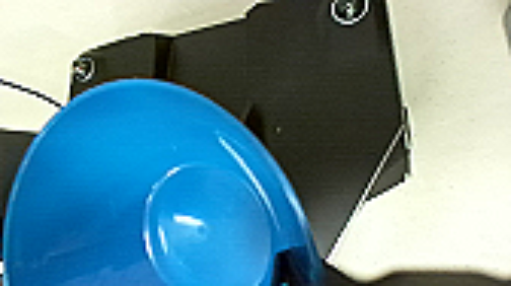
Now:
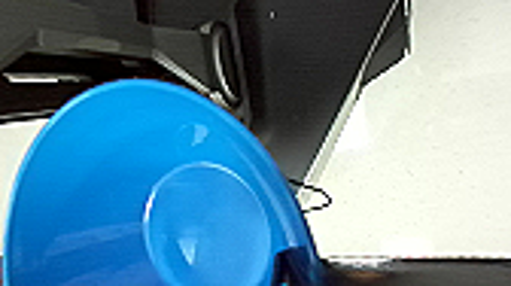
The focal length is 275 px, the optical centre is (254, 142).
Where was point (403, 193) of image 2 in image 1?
out of view
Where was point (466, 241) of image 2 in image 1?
out of view
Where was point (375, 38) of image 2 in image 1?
[378, 165]
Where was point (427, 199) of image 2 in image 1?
out of view
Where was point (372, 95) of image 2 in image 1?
[373, 204]
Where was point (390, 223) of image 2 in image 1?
out of view
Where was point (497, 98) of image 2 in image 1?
[501, 223]
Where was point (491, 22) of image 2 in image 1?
[485, 148]
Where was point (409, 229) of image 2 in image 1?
out of view
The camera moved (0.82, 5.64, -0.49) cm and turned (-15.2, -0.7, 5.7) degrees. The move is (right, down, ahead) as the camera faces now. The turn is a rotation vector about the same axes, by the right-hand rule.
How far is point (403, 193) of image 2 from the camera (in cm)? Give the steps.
In image 1: out of view, so can't triangulate
Depth by eye ≈ 68.5 cm
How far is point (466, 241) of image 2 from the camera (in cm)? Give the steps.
In image 1: out of view, so can't triangulate
Depth by eye ≈ 66.1 cm
